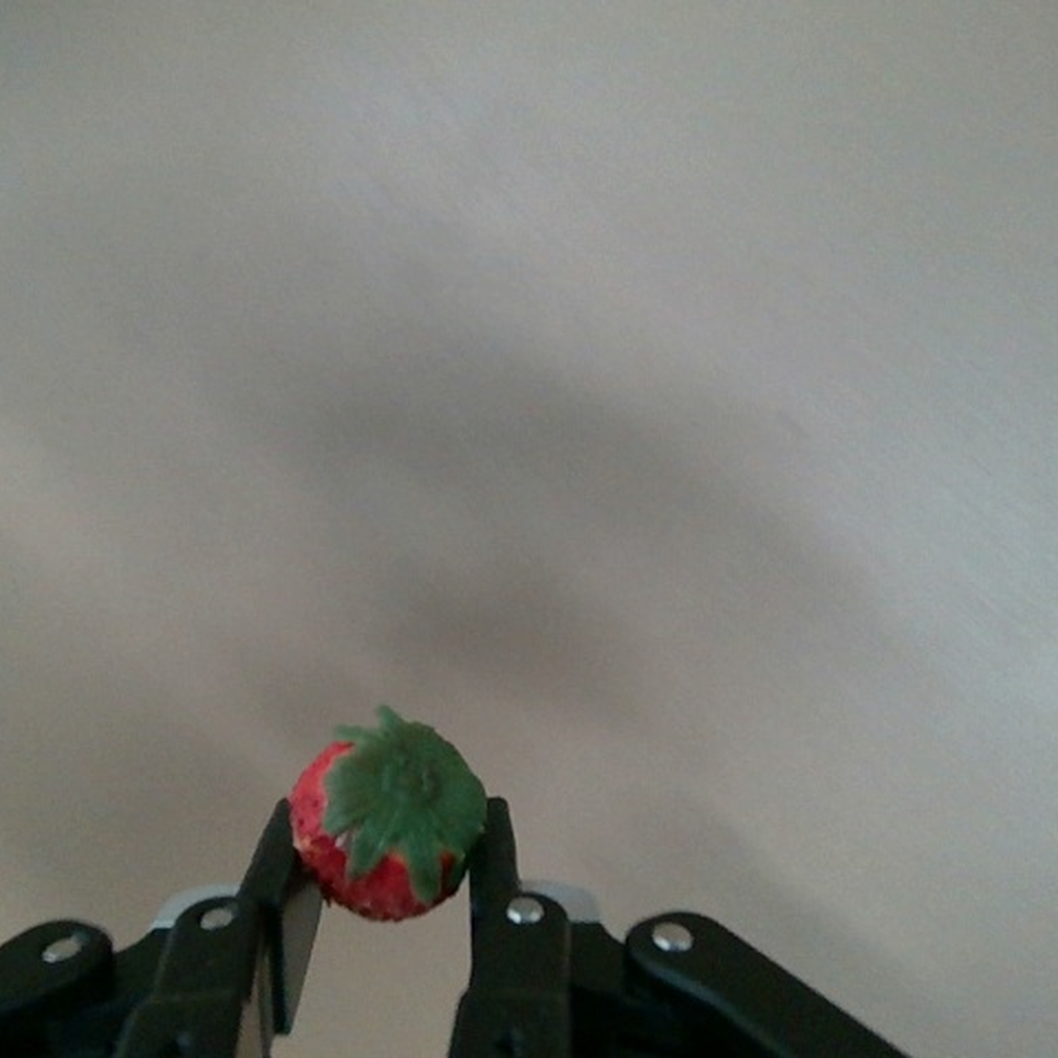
**Is the width of the strawberry above 0.7 inches?**
yes

**i need the depth for the strawberry
Tell me briefly.**
Roughly 5.6 inches.

